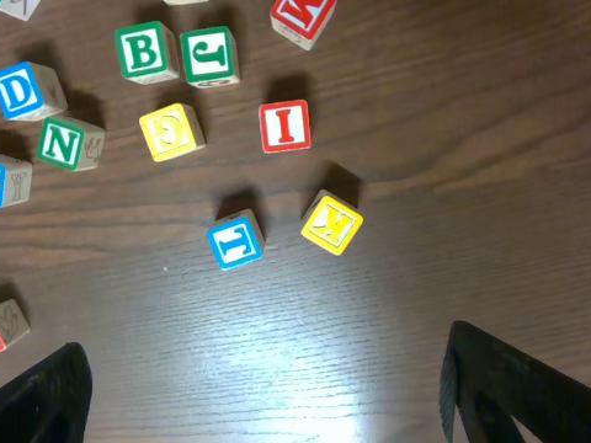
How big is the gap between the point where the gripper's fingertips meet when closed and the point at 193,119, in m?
0.207

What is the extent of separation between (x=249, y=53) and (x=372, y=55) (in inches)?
3.24

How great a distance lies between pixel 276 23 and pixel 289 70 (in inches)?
1.31

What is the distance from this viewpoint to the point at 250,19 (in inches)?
10.40

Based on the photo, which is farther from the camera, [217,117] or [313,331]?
[313,331]

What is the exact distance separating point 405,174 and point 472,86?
7.0 centimetres

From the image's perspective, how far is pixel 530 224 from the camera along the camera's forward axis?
0.295 meters

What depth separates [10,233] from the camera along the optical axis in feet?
0.959

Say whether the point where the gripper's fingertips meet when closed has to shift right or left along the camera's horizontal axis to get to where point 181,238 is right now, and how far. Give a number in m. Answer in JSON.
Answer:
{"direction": "left", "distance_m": 0.076}

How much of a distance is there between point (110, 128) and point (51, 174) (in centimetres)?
5.9

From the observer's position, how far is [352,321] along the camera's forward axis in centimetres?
31.0

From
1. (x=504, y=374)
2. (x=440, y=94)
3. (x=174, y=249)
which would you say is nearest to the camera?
(x=504, y=374)

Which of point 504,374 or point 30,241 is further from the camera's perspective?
point 30,241

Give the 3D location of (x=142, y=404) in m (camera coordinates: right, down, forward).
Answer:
(-0.130, 0.155, 0.325)

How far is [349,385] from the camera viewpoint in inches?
12.65

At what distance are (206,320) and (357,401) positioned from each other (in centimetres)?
13.7

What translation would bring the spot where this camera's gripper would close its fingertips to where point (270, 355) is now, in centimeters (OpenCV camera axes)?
(-1.1, 7.1, 22.1)

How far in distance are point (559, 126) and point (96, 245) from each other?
338mm

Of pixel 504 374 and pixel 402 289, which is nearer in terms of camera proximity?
pixel 504 374

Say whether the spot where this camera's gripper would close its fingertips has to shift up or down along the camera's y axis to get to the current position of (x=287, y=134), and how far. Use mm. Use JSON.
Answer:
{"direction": "up", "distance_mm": 89}

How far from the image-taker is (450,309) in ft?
1.012

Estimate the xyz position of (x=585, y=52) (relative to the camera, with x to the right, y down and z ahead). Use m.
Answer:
(0.183, -0.108, 0.273)

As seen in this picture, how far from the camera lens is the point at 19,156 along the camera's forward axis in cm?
28.0

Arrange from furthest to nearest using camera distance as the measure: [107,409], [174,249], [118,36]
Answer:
[107,409] > [174,249] > [118,36]

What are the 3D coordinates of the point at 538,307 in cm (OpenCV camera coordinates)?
(17.5, 6.2, 30.8)

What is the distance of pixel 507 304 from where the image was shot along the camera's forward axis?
308 mm

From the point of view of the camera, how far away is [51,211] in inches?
11.38
